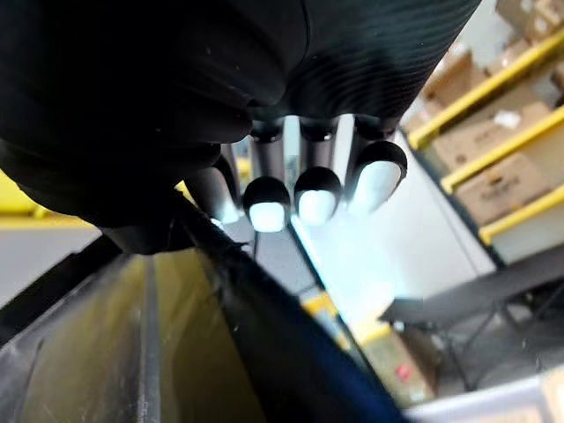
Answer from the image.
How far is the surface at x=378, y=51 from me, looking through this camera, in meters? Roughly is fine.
0.07 m
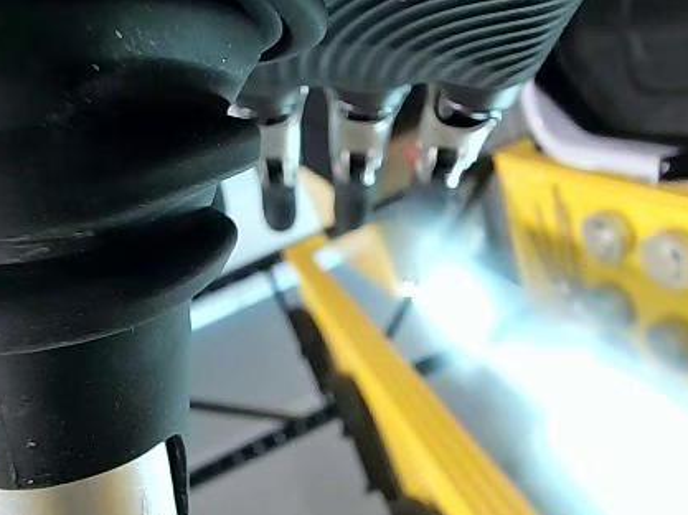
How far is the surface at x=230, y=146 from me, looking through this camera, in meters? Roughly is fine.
0.07 m
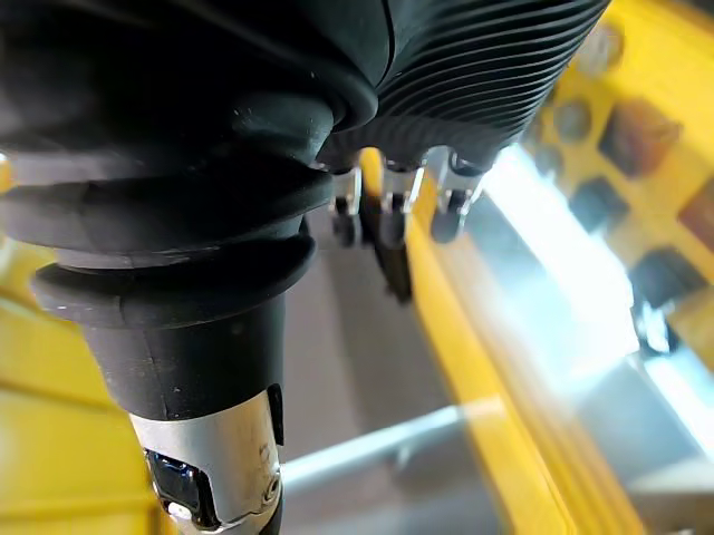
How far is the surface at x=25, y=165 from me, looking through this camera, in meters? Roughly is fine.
0.05 m
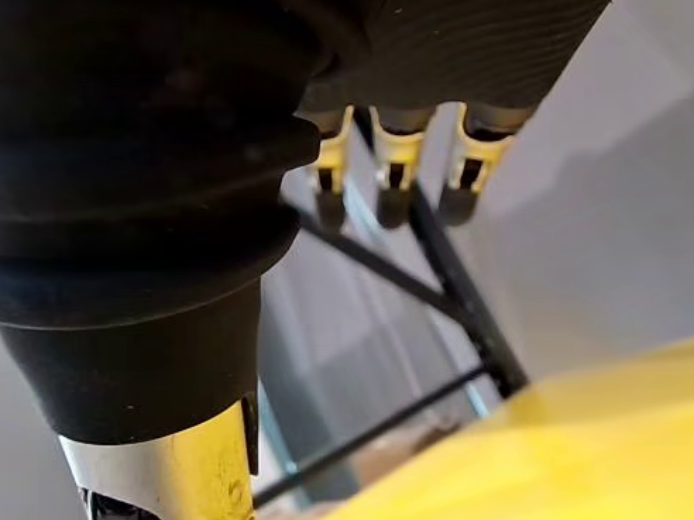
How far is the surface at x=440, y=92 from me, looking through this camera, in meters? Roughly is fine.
0.09 m
